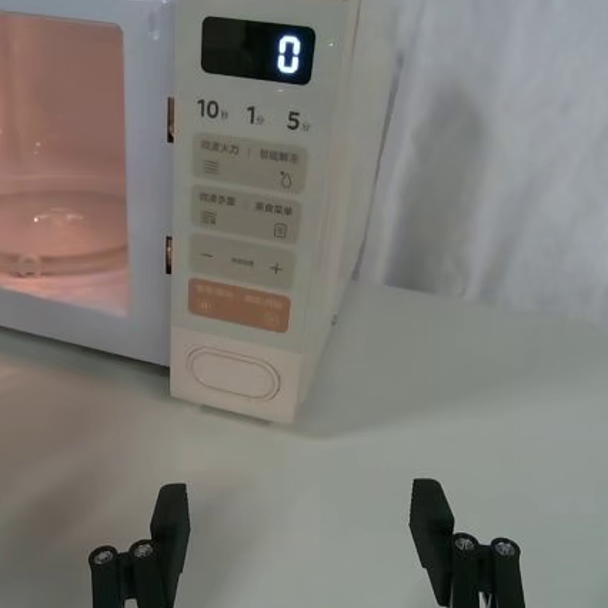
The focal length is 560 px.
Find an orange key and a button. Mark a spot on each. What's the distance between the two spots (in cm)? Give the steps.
Orange key: at (241, 307), depth ≈ 31.4 cm
Button: at (239, 377), depth ≈ 33.7 cm
Gap across the image ≈ 4.2 cm
Depth gap = 33.7 − 31.4 = 2.3 cm
Straight-line distance = √(gap across the image² + depth gap²) = √(4.2² + 2.3²) = 4.8 cm
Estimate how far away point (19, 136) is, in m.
0.63
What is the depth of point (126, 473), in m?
0.32
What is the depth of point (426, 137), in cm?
57.7
